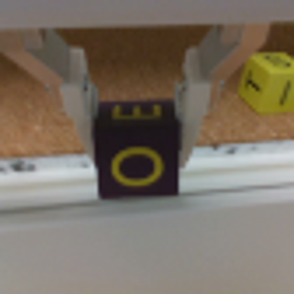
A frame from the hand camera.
Operator: width of the purple block?
Robot: Somewhere near 3.5 centimeters.
Operator: How far is the purple block from where the picture was taken?
Robot: Estimated at 16.0 centimeters.
